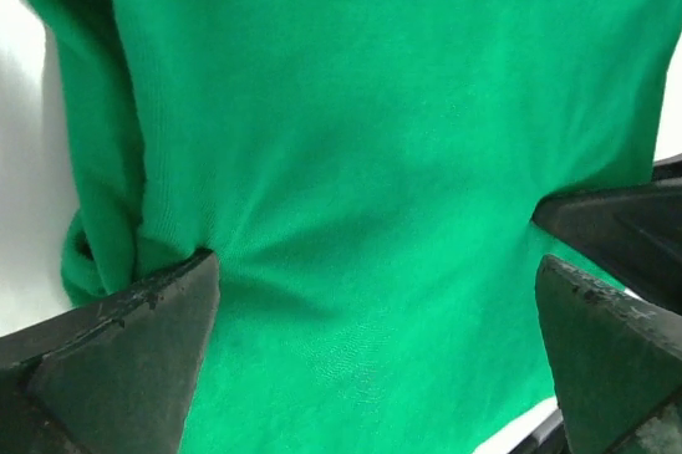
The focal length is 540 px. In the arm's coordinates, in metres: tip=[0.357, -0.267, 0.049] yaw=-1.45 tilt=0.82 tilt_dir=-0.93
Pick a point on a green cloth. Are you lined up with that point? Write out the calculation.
Green cloth: pixel (362, 66)
Going straight down, the gripper lands at: (318, 230)
Error right in the image ≈ 0.020 m
Error up in the image ≈ 0.047 m
Image right, in the arm's axes = (cos(yaw), sin(yaw)) = (cos(-1.45), sin(-1.45)) = (0.121, -0.993)
Image up, in the arm's axes = (-sin(yaw), cos(yaw)) = (0.993, 0.121)
Move = error right · image right + error up · image up = 0.020 · (0.121, -0.993) + 0.047 · (0.993, 0.121) = (0.049, -0.014) m
New position = tip + move = (0.357, -0.267) + (0.049, -0.014) = (0.406, -0.281) m
Distance to move = √(0.049² + (-0.014)²) = 0.051 m
Lined up (within 0.02 m)? 0.051 ≥ 0.02, so no
